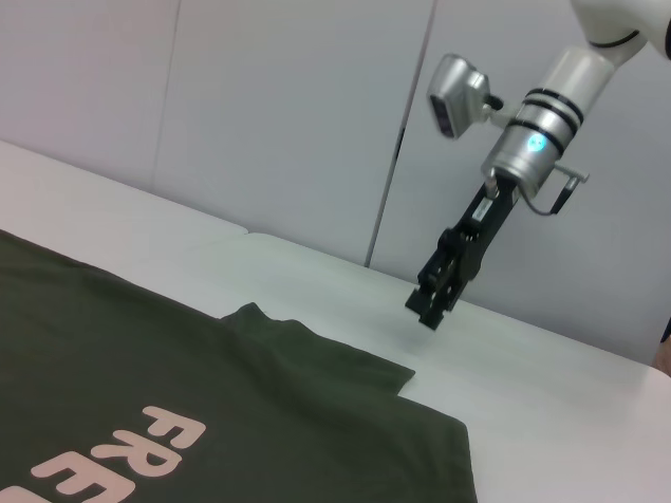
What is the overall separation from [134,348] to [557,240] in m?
0.515

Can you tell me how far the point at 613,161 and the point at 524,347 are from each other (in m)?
0.235

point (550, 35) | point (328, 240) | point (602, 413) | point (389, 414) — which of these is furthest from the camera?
point (328, 240)

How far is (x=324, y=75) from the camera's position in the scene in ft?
2.727

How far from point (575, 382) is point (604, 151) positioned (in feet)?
0.879

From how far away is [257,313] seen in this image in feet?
2.031

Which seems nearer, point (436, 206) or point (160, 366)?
point (160, 366)

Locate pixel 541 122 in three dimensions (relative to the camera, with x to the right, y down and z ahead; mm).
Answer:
(171, -108, 542)

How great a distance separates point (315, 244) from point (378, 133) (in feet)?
0.584

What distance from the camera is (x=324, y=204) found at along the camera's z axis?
0.873 meters

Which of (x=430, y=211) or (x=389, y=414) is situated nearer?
(x=389, y=414)

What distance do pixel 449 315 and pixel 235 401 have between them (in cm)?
36.6

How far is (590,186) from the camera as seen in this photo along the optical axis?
75.8cm

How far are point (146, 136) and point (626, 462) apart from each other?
75.1 centimetres

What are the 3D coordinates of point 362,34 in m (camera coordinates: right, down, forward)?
(0.034, -0.269, 0.801)

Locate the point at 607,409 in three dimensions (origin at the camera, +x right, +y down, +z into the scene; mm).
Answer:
(255, 149, 612)

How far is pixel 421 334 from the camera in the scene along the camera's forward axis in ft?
2.241

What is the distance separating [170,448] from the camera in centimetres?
40.0

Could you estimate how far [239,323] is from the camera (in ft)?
1.932

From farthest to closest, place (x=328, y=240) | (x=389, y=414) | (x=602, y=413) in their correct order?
(x=328, y=240) > (x=602, y=413) > (x=389, y=414)

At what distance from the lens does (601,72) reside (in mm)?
545

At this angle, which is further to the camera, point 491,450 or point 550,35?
point 550,35

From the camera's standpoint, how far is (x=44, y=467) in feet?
1.174
